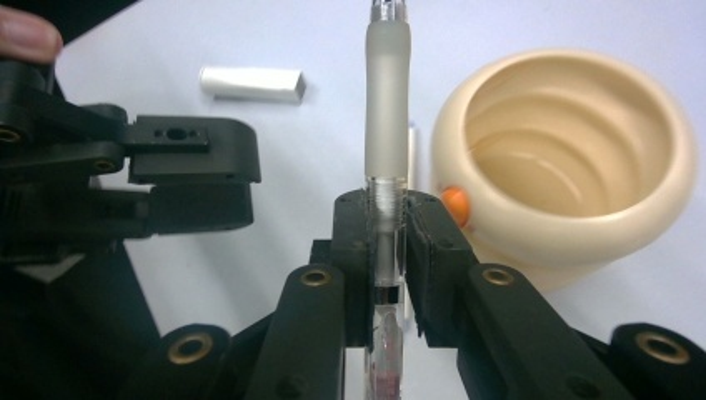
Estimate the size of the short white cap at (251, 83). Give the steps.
Physical size ≈ 9.0 cm
Edges: (200, 80), (306, 88)
Size in the image = sqrt((306 - 200)^2 + (88 - 80)^2) = 106 px
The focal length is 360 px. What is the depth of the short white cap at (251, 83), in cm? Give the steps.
Depth = focal length * physical size / size in the image = 360 * 9.0 / 106 = 30.6 cm
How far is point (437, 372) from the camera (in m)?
0.207
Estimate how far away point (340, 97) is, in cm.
29.7
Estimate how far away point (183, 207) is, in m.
0.157
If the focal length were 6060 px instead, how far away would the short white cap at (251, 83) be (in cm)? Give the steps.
Depth = focal length * physical size / size in the image = 6060 * 9.0 / 106 = 514.5 cm
